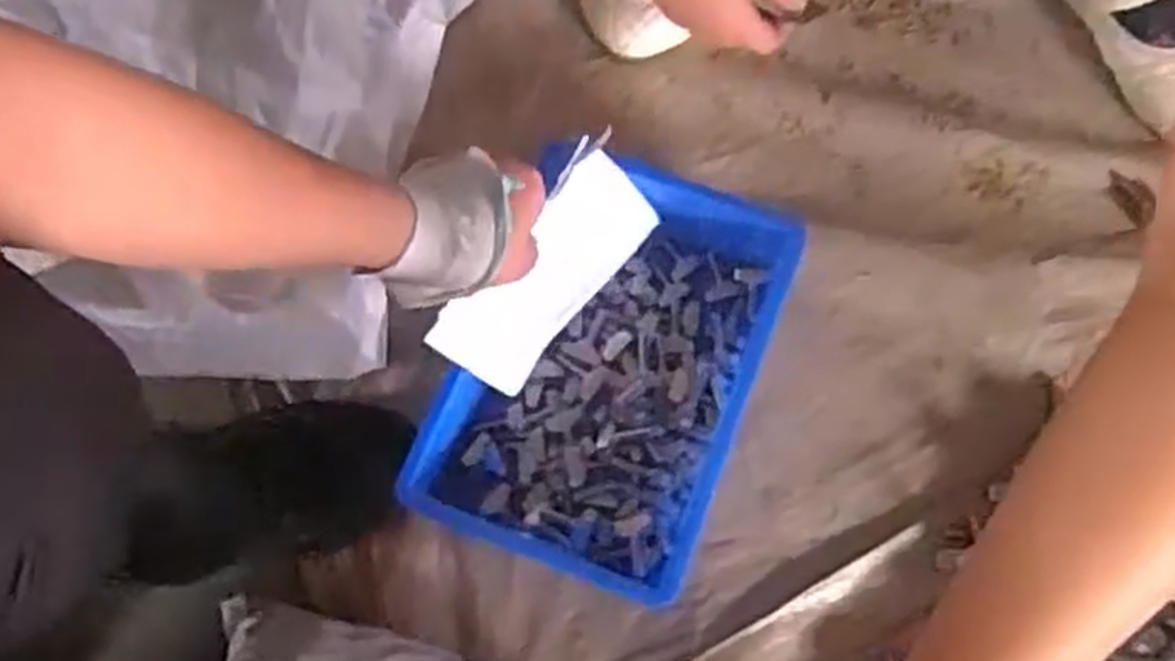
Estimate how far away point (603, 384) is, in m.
0.620
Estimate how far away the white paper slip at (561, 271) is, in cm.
63.6
